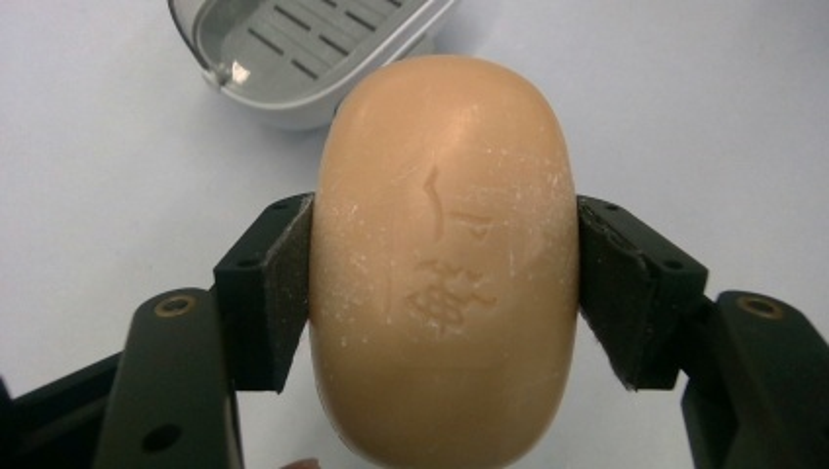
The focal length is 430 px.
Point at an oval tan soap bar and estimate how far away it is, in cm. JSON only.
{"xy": [444, 235], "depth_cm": 8.1}
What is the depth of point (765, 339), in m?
0.063
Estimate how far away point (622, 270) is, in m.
0.081
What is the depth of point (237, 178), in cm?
20.6
